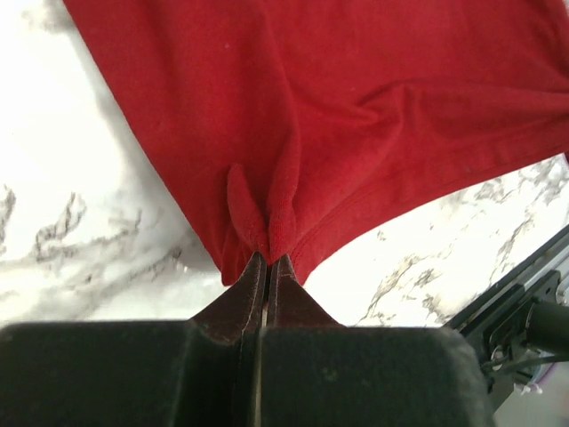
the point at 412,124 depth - 273mm
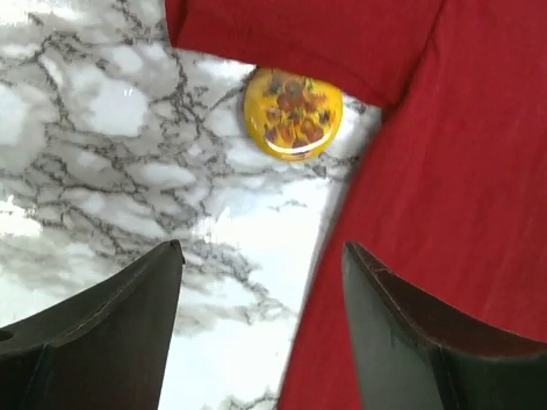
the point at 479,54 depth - 212mm
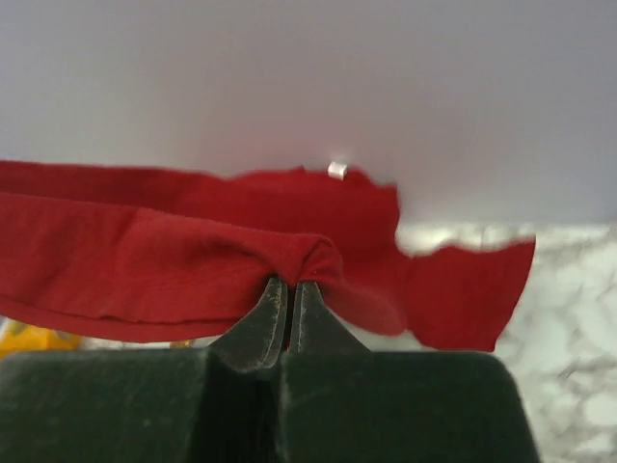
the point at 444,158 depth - 530mm
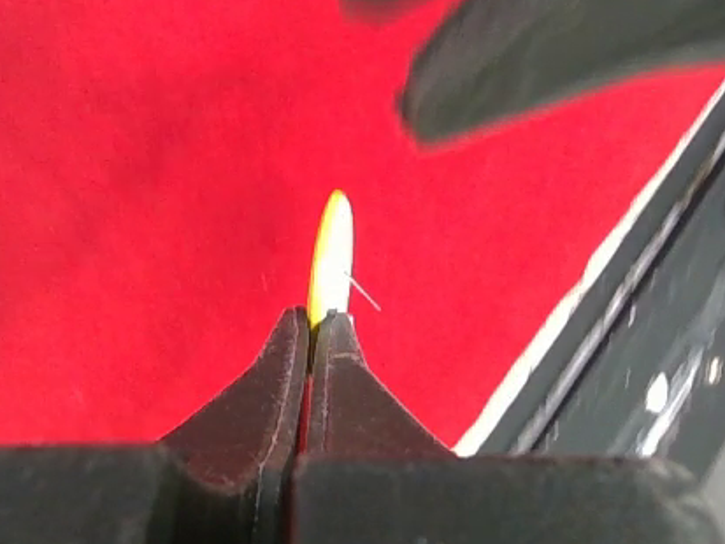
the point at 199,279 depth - 278mm
